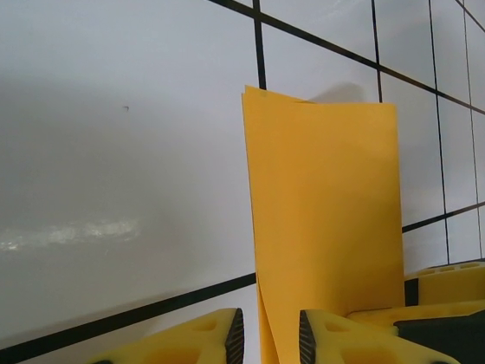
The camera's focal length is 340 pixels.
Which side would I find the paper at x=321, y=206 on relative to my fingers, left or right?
right
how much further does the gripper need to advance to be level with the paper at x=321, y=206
around 0.069 m
